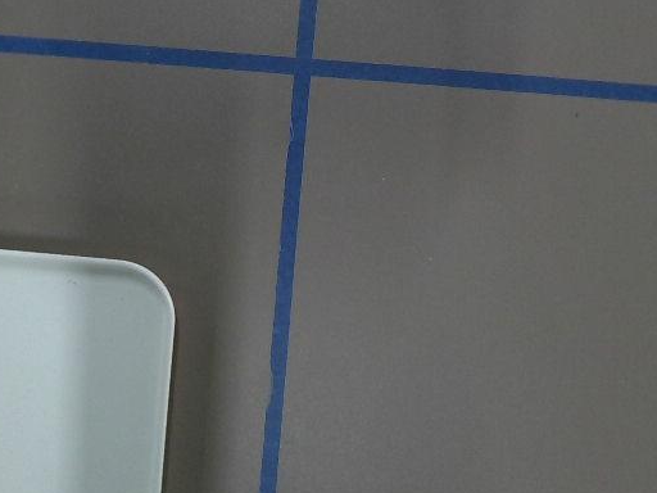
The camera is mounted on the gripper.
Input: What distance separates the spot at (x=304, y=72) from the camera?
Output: 0.351 metres
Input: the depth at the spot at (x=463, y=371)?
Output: 0.368 metres
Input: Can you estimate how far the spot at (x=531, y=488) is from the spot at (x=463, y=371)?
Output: 0.085 metres
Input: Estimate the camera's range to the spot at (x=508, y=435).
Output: 0.372 metres
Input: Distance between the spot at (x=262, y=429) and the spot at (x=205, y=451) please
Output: 0.037 metres
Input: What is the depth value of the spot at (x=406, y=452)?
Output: 0.372 metres
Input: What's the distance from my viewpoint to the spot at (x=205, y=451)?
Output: 0.368 metres
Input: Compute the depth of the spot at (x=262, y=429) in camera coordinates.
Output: 0.368 metres
